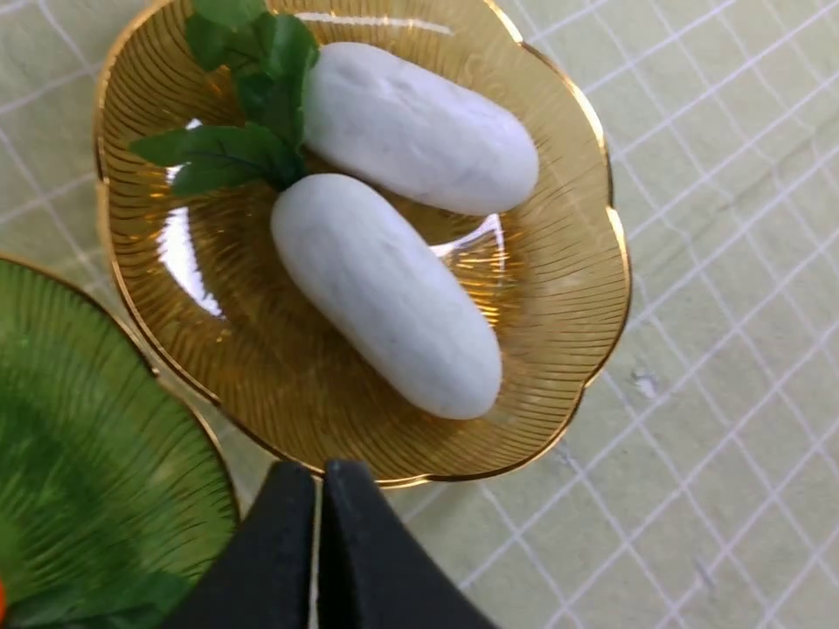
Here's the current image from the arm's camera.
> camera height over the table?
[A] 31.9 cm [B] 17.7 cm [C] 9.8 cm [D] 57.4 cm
A
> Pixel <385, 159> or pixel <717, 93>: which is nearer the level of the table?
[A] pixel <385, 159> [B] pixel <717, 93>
B
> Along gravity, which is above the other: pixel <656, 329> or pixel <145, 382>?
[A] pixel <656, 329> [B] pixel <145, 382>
B
